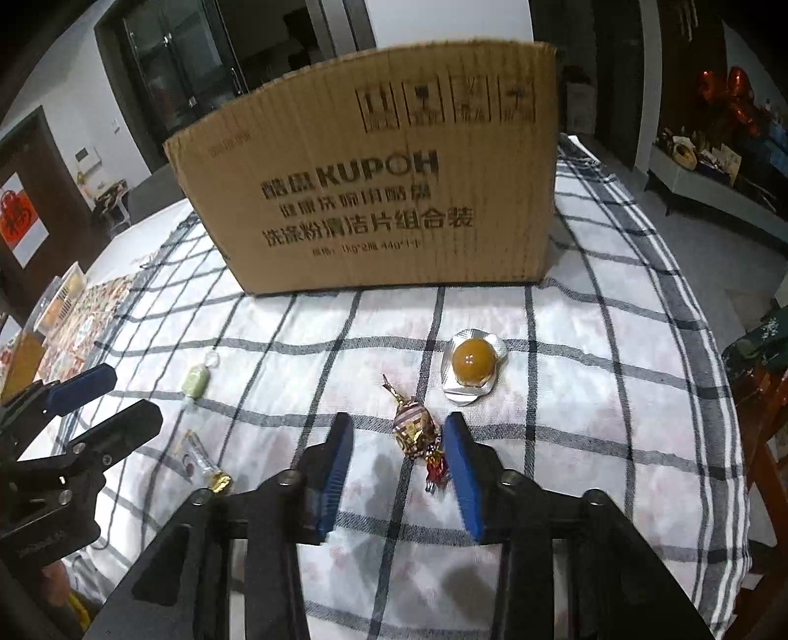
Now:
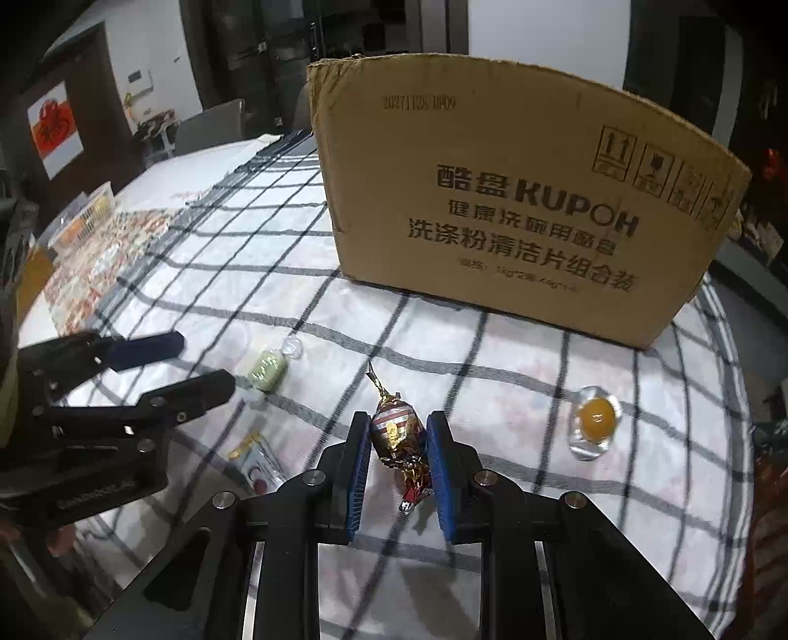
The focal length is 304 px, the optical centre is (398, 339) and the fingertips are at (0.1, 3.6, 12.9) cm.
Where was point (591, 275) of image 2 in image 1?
[423, 223]
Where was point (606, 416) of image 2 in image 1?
[480, 356]
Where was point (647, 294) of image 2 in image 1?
[494, 220]
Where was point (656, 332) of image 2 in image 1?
[539, 258]
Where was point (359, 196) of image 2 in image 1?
[227, 228]
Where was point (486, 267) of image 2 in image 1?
[333, 250]
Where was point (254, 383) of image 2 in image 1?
[186, 393]
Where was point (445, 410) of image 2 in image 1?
[321, 382]
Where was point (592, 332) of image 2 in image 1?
[465, 279]
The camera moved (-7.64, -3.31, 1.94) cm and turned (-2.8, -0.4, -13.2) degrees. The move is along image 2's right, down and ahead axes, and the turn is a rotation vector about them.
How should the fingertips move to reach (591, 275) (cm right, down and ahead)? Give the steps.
Match in image 1: (423, 223)
Lens distortion: too large to triangulate
Estimated depth ~ 14.3 cm
Right of the camera ~ 10.8 cm
Down from the camera ~ -3.6 cm
From the fingertips = (right, down, depth) - fingertips = (10.8, -3.6, 14.3) - (0.1, 3.6, 12.9) = (10.7, -7.2, 1.4) cm
Would closing now pinch that exact spot? no
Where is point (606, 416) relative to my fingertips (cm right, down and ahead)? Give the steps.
Match in image 1: (480, 356)
Lens distortion: too large to triangulate
Estimated depth ~ 13.8 cm
Right of the camera ~ 11.7 cm
Down from the camera ~ 4.3 cm
From the fingertips = (right, down, depth) - fingertips = (11.7, 4.3, 13.8) - (0.1, 3.6, 12.9) = (11.6, 0.7, 0.9) cm
Would closing now pinch that exact spot? no
